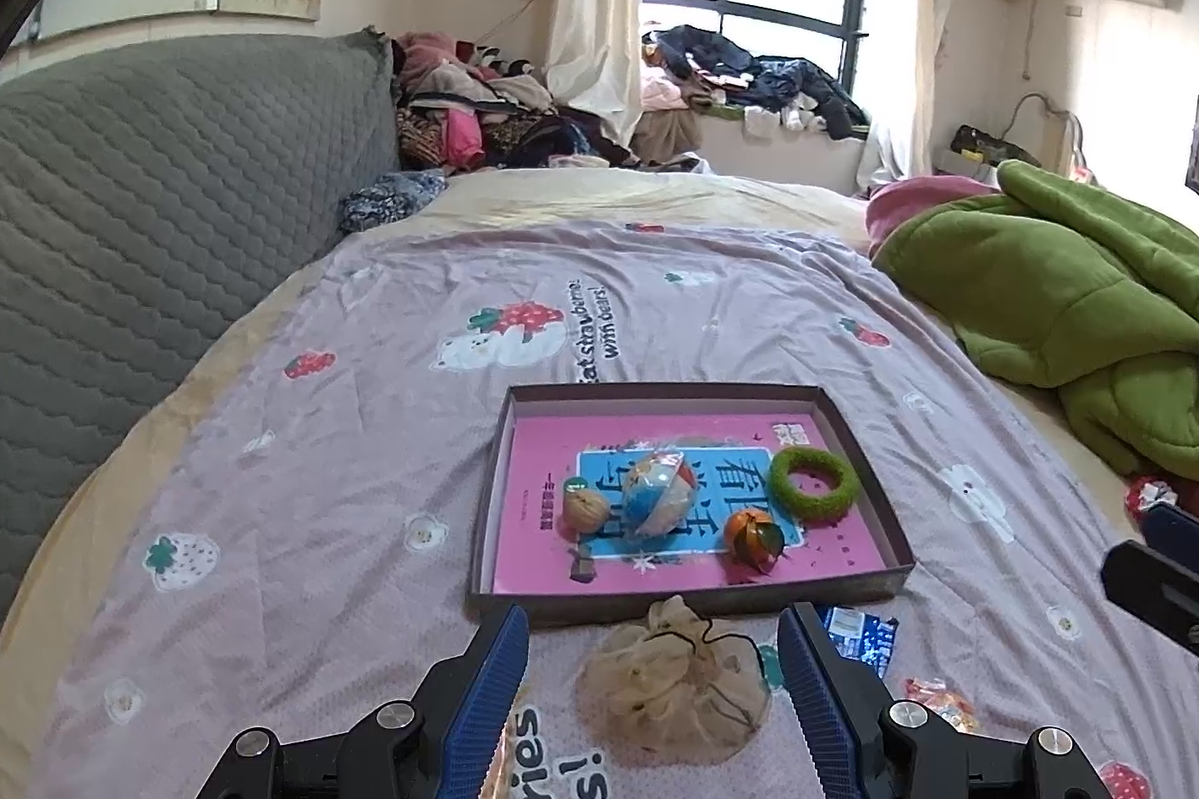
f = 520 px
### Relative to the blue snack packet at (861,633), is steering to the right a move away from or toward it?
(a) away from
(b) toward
b

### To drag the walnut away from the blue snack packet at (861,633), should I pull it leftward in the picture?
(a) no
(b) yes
b

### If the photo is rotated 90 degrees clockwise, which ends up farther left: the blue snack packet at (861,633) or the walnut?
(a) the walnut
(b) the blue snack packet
b

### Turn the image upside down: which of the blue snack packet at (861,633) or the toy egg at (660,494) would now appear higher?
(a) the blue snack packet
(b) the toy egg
a

